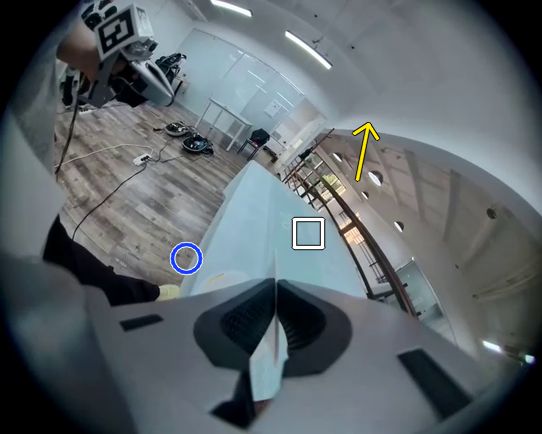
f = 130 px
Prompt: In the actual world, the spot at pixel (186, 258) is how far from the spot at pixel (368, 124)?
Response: approx 320 cm

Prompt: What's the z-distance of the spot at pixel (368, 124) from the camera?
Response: 172 cm, roughly.

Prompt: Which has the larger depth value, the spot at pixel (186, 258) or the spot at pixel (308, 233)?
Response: The spot at pixel (186, 258) is further.

